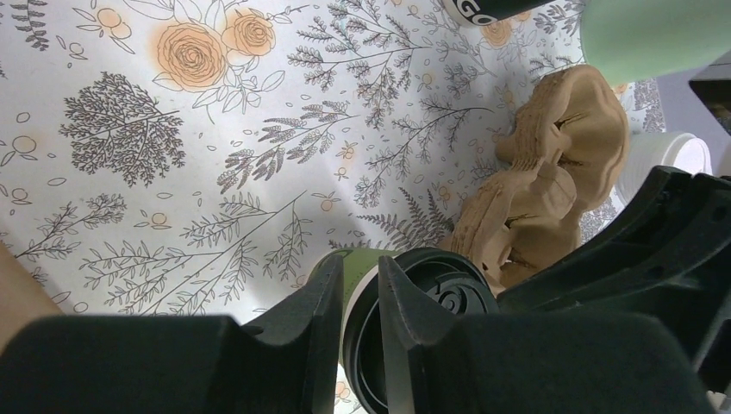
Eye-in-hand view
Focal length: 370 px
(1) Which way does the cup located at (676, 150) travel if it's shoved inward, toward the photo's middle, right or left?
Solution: left
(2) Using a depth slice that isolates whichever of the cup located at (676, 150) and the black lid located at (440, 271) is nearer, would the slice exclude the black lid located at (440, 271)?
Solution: no
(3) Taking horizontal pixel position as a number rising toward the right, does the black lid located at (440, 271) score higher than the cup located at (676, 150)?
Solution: no
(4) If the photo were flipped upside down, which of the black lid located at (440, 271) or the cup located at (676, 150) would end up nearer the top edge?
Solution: the black lid
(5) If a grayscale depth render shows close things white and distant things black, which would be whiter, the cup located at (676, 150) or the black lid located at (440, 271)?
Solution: the black lid
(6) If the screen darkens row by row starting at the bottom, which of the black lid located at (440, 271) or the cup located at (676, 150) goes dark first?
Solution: the black lid
